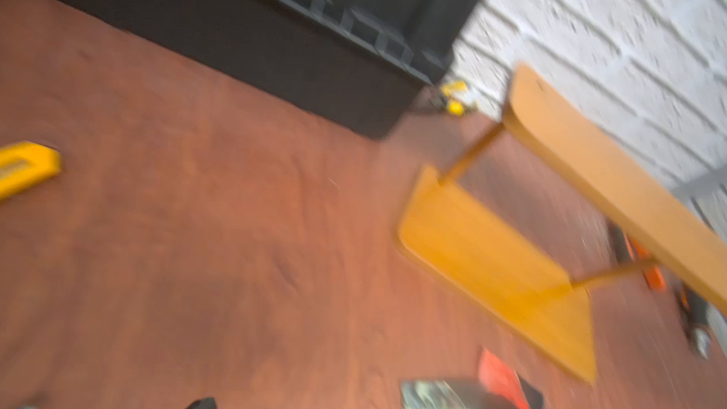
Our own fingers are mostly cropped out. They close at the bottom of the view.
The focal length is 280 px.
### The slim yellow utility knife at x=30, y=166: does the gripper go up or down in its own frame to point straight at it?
Up.

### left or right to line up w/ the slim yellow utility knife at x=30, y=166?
left

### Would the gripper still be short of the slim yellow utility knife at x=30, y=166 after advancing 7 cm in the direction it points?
Yes.

